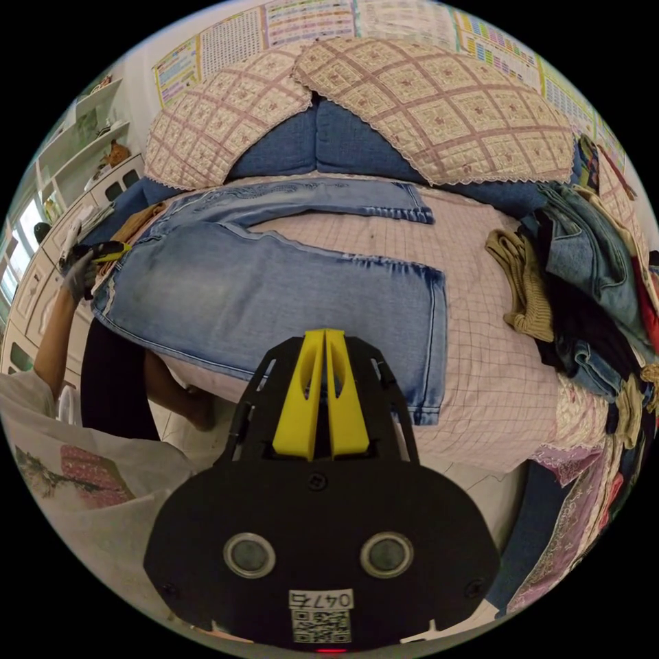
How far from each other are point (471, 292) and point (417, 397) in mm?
186

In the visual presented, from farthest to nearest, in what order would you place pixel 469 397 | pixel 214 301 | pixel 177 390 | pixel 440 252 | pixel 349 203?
1. pixel 177 390
2. pixel 349 203
3. pixel 440 252
4. pixel 214 301
5. pixel 469 397

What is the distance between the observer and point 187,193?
56.1 centimetres

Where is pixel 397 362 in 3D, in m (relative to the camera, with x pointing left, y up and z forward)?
(-0.067, -0.030, 0.195)

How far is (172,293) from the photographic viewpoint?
263 millimetres

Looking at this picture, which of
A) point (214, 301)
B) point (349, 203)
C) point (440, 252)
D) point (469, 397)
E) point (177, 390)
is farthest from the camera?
point (177, 390)

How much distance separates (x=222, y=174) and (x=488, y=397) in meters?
0.911

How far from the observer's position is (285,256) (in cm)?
26.9

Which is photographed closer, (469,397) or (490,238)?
(469,397)

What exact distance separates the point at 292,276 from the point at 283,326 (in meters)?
0.076

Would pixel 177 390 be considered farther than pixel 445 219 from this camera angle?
Yes

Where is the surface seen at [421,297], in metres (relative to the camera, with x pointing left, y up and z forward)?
(-0.112, 0.046, 0.228)

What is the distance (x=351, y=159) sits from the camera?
41.8cm

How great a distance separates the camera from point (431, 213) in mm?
312

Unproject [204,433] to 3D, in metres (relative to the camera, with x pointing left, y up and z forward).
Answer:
(0.528, -0.411, 0.631)

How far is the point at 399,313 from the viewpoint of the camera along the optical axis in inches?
8.65

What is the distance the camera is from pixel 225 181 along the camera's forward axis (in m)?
0.527

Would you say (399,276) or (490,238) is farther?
(490,238)

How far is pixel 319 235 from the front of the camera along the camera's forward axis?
30.6cm

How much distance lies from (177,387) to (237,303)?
512mm

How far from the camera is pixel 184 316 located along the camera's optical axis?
239 millimetres

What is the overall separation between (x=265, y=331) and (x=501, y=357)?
303 millimetres

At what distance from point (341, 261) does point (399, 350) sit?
0.147 m
